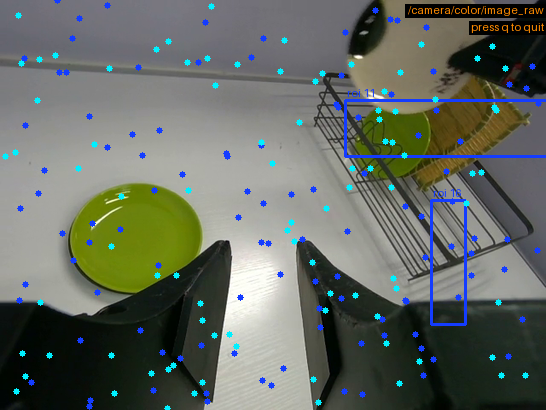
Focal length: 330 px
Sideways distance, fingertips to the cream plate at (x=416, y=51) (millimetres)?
Right 174 millimetres.
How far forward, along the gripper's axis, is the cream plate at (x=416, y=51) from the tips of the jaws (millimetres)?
311 millimetres.
